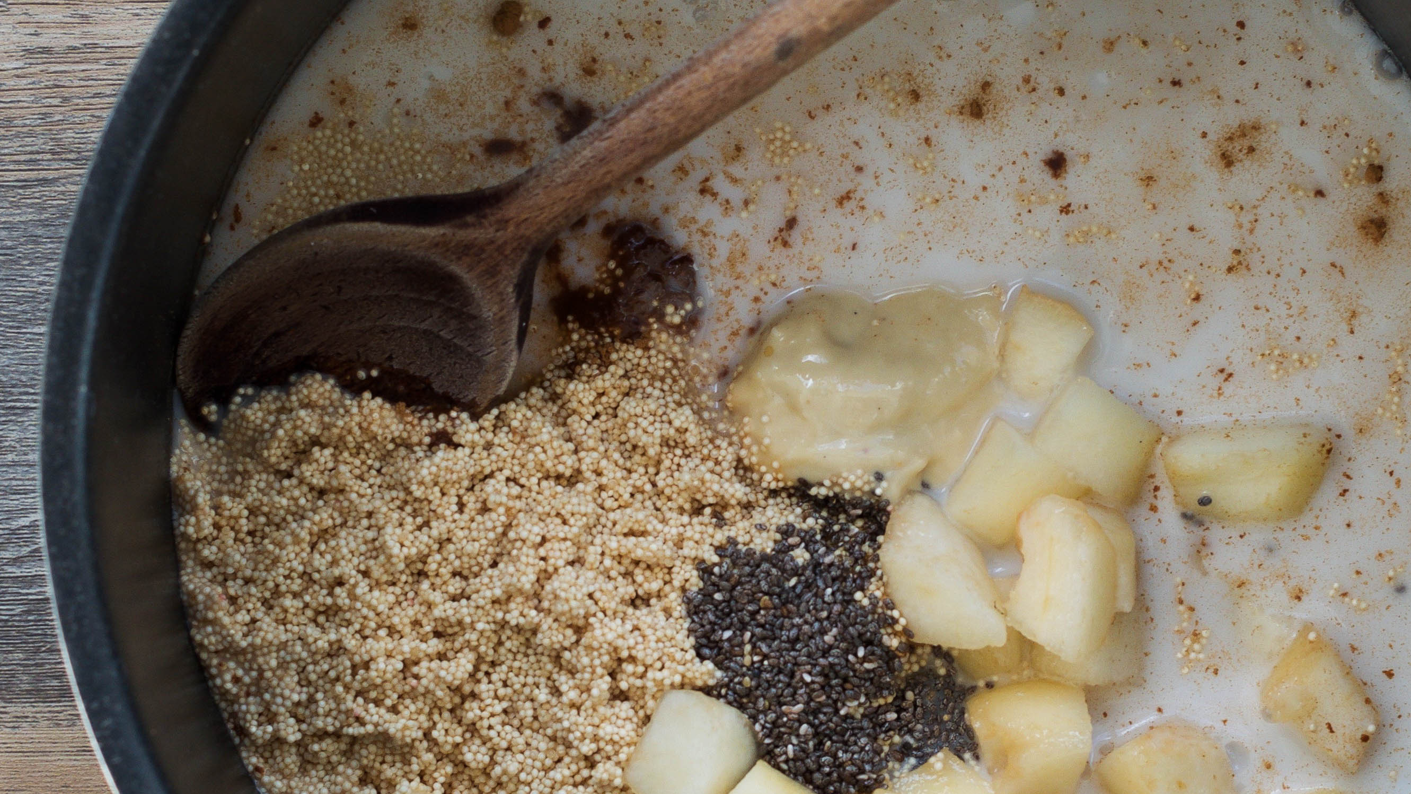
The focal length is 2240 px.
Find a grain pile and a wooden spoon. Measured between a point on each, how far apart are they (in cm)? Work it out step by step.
Grain pile: pixel (465, 593), depth ≈ 30.9 cm
Wooden spoon: pixel (493, 241), depth ≈ 30.0 cm
Offset in the image plane ≈ 4.8 cm
Depth offset = 30.9 − 30.0 = 0.9 cm
Straight-line distance = √(offset in the image plane² + depth offset²) = √(4.8² + 0.9²) = 4.9 cm
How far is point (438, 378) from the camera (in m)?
0.313
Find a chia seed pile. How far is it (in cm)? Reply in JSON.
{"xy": [824, 654], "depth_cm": 31.5}
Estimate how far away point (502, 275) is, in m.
0.302
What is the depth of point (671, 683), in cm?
31.2
